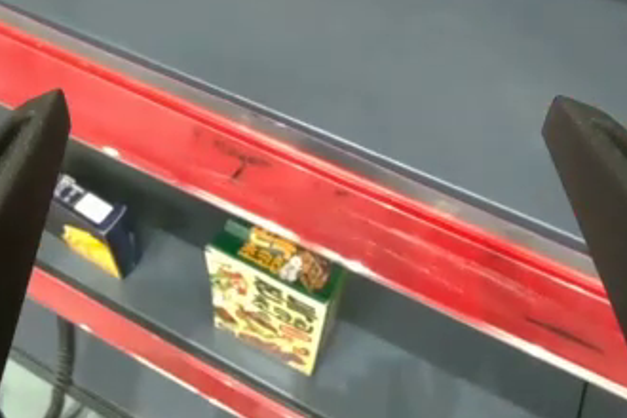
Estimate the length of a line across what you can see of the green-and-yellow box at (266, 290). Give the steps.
True size ≈ 11.3 cm
Edge pixels: (205, 259), (331, 324)
Size in the image = √((331 − 205)² + (324 − 259)²) = 142 px
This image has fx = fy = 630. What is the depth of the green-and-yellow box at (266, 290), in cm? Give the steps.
Depth = focal length × true size / size in the image = 630 × 11.3 / 142 = 50.1 cm
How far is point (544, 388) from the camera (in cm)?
57.0
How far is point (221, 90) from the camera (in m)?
0.26
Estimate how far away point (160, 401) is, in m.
0.91
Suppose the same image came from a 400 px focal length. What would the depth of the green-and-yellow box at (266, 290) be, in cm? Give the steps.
Depth = focal length × true size / size in the image = 400 × 11.3 / 142 = 31.8 cm
